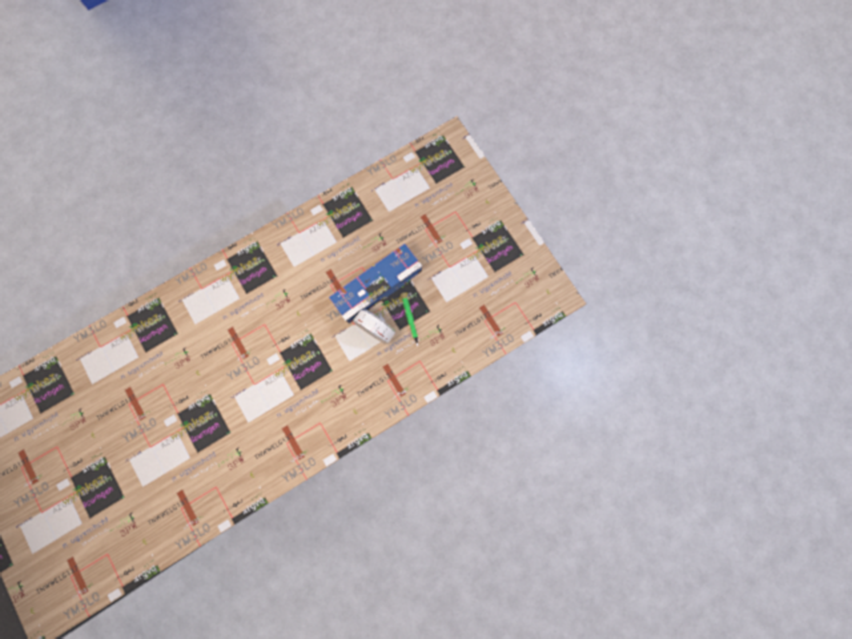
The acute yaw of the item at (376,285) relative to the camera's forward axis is 54 degrees.
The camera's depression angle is 80 degrees.
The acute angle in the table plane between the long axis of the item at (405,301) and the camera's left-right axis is 74 degrees.
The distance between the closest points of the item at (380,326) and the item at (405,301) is 1.5 inches.
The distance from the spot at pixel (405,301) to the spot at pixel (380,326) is 4.2 inches.
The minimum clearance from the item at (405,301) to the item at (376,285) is 0.6 inches.
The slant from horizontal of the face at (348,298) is 0 degrees.
